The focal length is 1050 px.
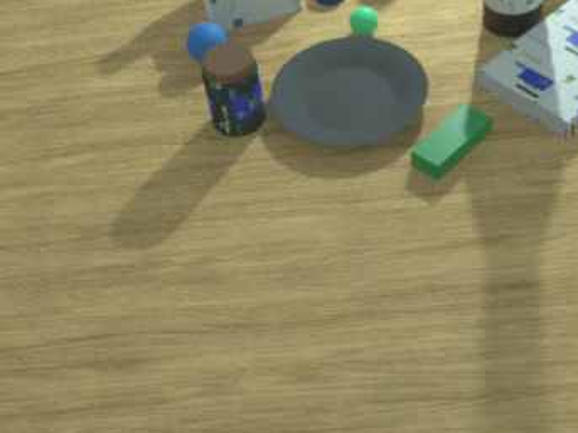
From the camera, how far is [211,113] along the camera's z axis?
52.73 inches

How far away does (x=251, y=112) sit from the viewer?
1320 mm

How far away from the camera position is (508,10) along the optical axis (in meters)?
1.38

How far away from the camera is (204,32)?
140.7 centimetres

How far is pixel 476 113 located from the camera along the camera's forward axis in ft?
4.26

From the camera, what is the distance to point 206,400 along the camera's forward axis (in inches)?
43.77

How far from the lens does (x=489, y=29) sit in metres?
1.42

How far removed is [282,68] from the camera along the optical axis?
4.567 ft
